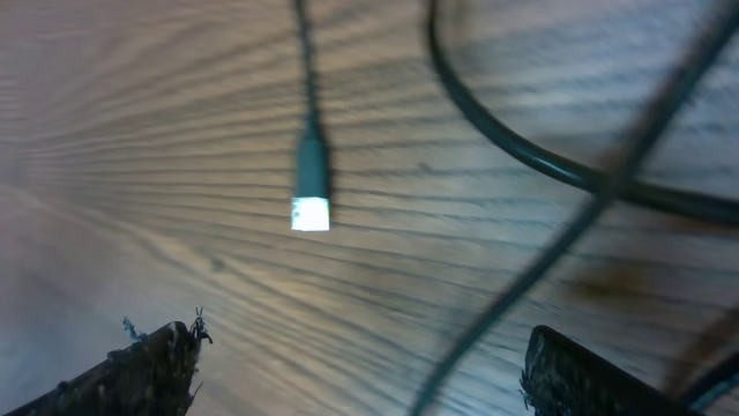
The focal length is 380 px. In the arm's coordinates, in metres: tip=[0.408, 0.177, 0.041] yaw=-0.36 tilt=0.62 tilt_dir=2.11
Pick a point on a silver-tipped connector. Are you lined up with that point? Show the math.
Silver-tipped connector: pixel (308, 207)
Spot straight below the gripper: (432, 294)
Offset right in the image ≈ -0.050 m
Offset up in the image ≈ 0.030 m
Image right, in the arm's axes = (cos(yaw), sin(yaw)) = (cos(-0.36), sin(-0.36)) = (0.936, -0.352)
Image up, in the arm's axes = (-sin(yaw), cos(yaw)) = (0.352, 0.936)
Move = offset right * image right + offset up * image up = -0.050 * (0.936, -0.352) + 0.030 * (0.352, 0.936) = (-0.036, 0.046) m
New position = tip + move = (0.408, 0.177) + (-0.036, 0.046) = (0.372, 0.223) m
Distance to move = sqrt((-0.036)^2 + 0.046^2) = 0.058 m
Lined up (within 0.02 m)? 0.058 >= 0.02, so no
